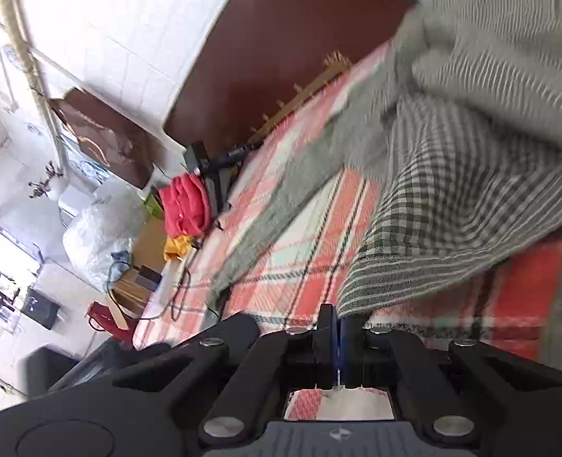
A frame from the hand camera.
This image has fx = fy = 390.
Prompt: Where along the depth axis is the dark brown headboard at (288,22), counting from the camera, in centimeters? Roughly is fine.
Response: Approximately 59 centimeters

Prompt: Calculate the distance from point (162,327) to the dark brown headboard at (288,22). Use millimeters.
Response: Approximately 679 millimeters

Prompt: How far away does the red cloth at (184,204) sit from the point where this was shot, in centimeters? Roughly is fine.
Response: Approximately 96 centimeters

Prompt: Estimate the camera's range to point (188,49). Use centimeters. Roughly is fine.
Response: Approximately 78 centimeters

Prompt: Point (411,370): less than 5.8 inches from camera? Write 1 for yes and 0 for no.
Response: 1

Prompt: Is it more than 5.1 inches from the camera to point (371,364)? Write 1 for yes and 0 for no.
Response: 0

